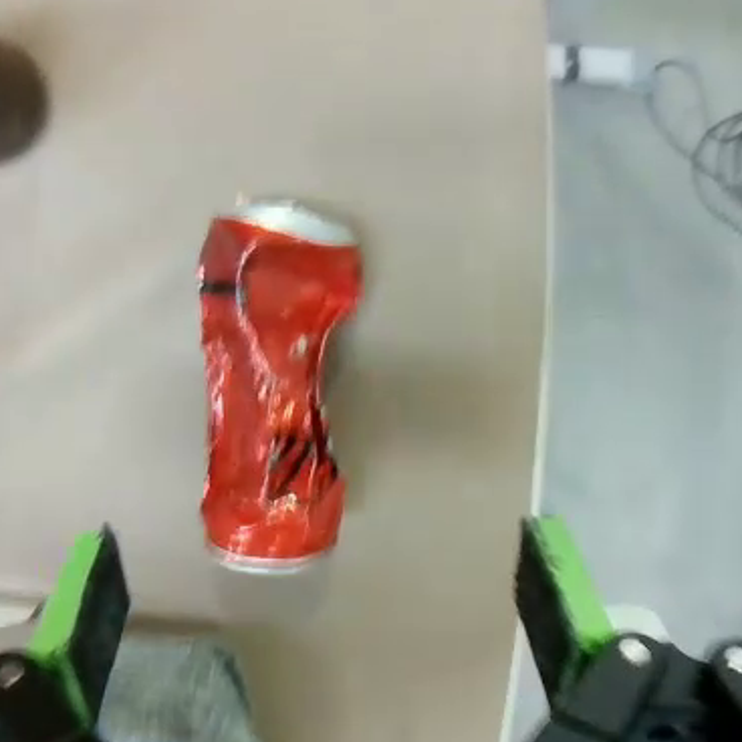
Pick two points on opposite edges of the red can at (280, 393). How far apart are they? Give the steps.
True size ≈ 13.0 cm
Opposite edges: (280, 202), (280, 569)
Size in the image = 569 - 202 = 367 px
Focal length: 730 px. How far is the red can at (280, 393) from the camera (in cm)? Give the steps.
Distance = focal length × true size / size in the image = 730 × 13.0 / 367 = 25.9 cm
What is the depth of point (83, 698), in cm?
10.5
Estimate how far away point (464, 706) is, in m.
0.310
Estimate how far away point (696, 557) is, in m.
1.179
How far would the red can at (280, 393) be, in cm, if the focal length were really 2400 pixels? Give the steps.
Distance = focal length × true size / size in the image = 2400 × 13.0 / 367 = 85.0 cm
